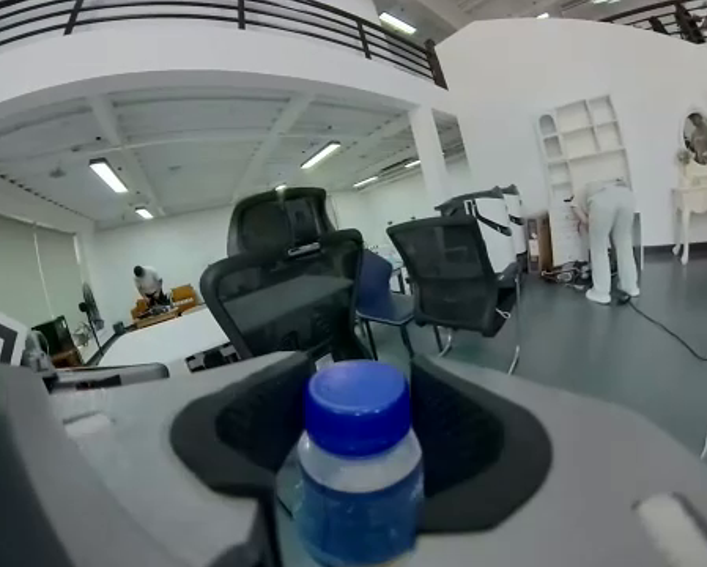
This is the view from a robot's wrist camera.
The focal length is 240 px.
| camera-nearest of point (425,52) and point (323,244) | point (323,244) |
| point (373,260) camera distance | 5.7 feet |
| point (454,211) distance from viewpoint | 7.4 feet |
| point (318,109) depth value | 8.4 feet |
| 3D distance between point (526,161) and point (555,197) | 1.9 feet |
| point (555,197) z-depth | 7.4 feet |
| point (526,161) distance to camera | 7.8 feet |
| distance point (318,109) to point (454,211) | 7.1 feet |
